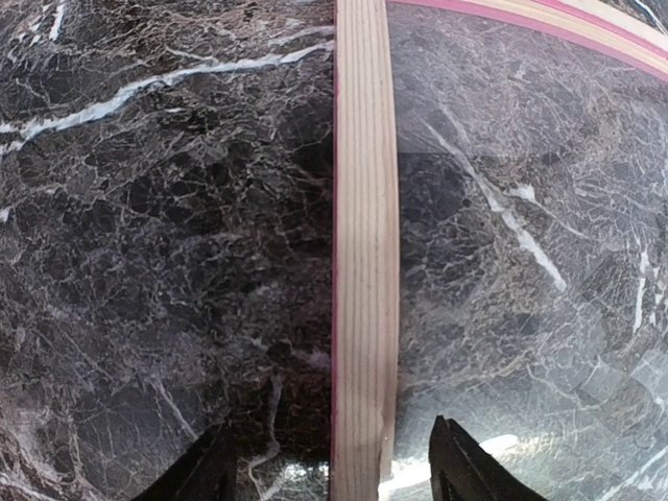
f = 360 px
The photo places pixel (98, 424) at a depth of 0.111 m.
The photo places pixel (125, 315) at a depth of 0.114 m.
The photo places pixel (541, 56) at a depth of 0.127 m.
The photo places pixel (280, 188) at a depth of 0.119 m.
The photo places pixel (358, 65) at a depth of 0.118 m.
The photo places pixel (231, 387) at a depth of 0.114 m.
